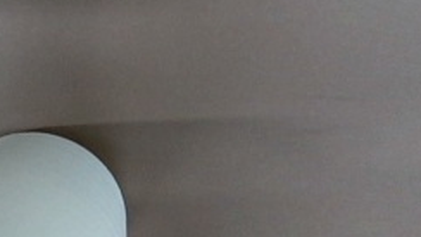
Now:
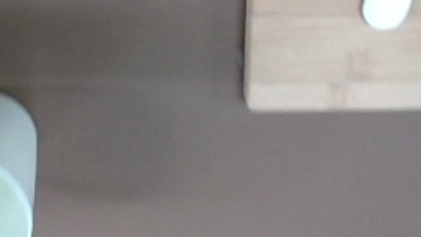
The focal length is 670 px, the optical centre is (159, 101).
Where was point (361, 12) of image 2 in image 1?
out of view
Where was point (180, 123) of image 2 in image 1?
[383, 184]
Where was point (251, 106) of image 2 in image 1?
out of view
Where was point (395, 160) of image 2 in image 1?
out of view
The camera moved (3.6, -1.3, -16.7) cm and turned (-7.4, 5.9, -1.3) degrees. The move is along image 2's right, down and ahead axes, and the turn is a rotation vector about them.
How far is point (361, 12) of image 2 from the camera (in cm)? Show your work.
Match in image 1: out of view, so can't triangulate
Estimated depth ≈ 33.7 cm
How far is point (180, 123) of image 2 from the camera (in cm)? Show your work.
Match in image 1: (383, 184)
Lens distortion: small
With the camera's turn undone = (383, 184) rotated by (7.4, -5.9, 1.3) degrees = (306, 100)
Parallax in x = 306 − 180 = 126 px
Pixels from centre = 306 − 159 = 147 px
Depth = (focal length × move right − pixels from centre × move ahead) ÷ parallax = (670 × 3.6 − 147 × (-16.7)) ÷ 126 = (2412 − (-2454.9)) ÷ 126 = 4866.9 ÷ 126 = 38.6 cm
